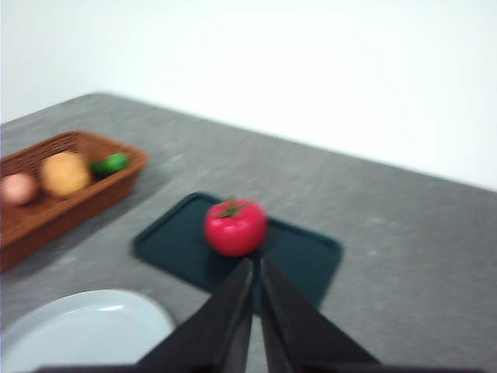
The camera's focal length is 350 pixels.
The vertical direction in the picture that takes the white plate @ [99, 326] to the basket @ [35, 223] is up.
Sliding the dark tray @ [173, 244] over to the white plate @ [99, 326] would move it in the image in this vertical direction: down.
The tomato @ [235, 223], compared to the basket @ [35, 223], appears on the right side in the image.
Horizontal move in the image needed to bring the basket @ [35, 223] to the dark tray @ [173, 244]: right.
